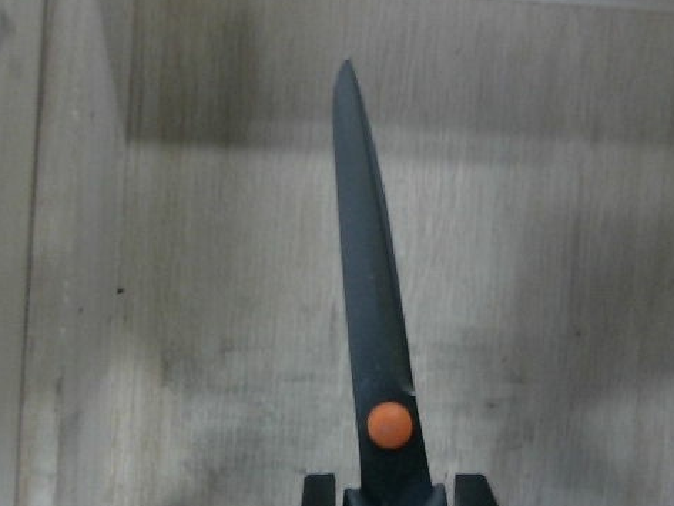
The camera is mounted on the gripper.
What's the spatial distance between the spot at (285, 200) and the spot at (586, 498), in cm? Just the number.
13.0

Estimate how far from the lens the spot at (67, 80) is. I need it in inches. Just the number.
6.3

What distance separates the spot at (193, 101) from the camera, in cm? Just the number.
19.9

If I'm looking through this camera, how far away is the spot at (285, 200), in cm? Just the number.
20.0

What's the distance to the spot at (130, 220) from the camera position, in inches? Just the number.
7.8

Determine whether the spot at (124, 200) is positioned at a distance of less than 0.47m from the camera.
Yes.

